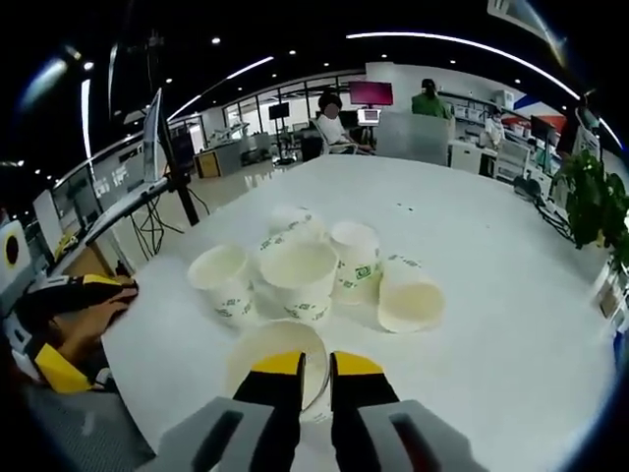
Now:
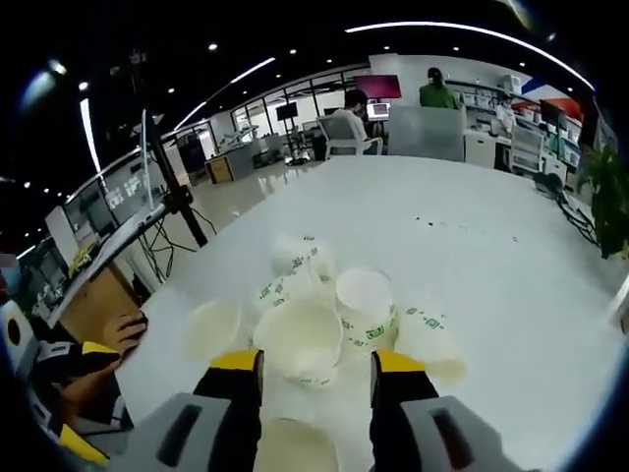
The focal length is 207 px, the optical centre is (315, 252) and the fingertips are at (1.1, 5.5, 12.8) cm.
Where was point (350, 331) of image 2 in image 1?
[341, 269]
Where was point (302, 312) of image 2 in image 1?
[303, 250]
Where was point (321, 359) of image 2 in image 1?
[319, 284]
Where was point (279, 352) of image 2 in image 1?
[283, 277]
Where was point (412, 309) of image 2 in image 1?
[393, 255]
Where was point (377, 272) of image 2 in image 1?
[368, 227]
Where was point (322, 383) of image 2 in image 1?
[317, 316]
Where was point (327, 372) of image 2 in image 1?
[323, 300]
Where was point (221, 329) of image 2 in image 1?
[227, 267]
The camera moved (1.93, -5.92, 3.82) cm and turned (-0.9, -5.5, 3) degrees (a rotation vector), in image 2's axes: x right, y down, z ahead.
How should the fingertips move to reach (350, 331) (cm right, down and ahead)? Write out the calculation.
In image 1: (341, 269)
Lens distortion: small
With the camera's turn undone = (341, 269) rotated by (0.9, 5.5, -3) degrees = (362, 264)
Parallax in y = 264 - 331 = -67 px
Pixels from centre = 264 - 252 = 12 px
Depth = (focal length * move down - pixels from centre * move ahead) / parallax = (207 * (-5.92) - 12 * 3.82) / (-67) = (-1225.44 - 45.84) / (-67) = -1271.28 / (-67) = 19.0 cm
Right of the camera ~ 3.4 cm
Down from the camera ~ 7.8 cm
From the fingertips = (right, down, depth) - fingertips = (3.4, 7.8, 19.0) - (1.1, 5.5, 12.8) = (2.3, 2.3, 6.2) cm
Is that point where the fingertips would close? no
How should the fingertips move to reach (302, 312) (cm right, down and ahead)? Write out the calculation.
In image 1: (303, 250)
Lens distortion: small
With the camera's turn undone = (303, 250) rotated by (0.9, 5.5, -3) degrees = (323, 247)
Parallax in y = 247 - 312 = -65 px
Pixels from centre = 247 - 252 = -5 px
Depth = (focal length * move down - pixels from centre * move ahead) / parallax = (207 * (-5.92) - (-5) * 3.82) / (-65) = (-1225.44 - (-19.1)) / (-65) = -1206.34 / (-65) = 18.6 cm
Right of the camera ~ -1.3 cm
Down from the camera ~ 5.6 cm
From the fingertips = (right, down, depth) - fingertips = (-1.3, 5.6, 18.6) - (1.1, 5.5, 12.8) = (-2.4, 0.1, 5.8) cm
Is that point where the fingertips would close? no
